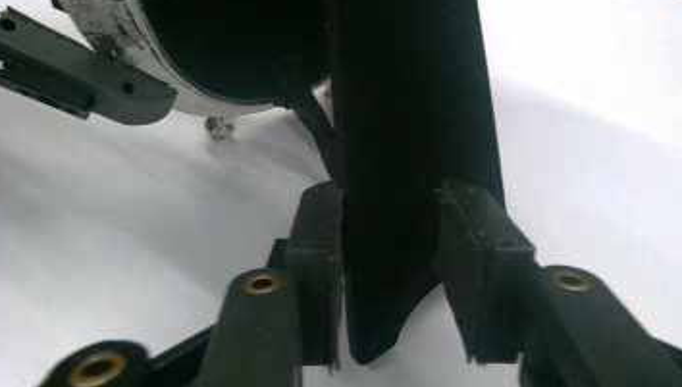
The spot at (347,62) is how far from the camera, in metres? 0.093 m
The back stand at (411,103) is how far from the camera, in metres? 0.102 m
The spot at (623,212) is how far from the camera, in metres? 0.166 m
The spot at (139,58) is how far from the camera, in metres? 0.119 m
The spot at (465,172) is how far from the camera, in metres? 0.118 m
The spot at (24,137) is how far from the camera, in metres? 0.175 m
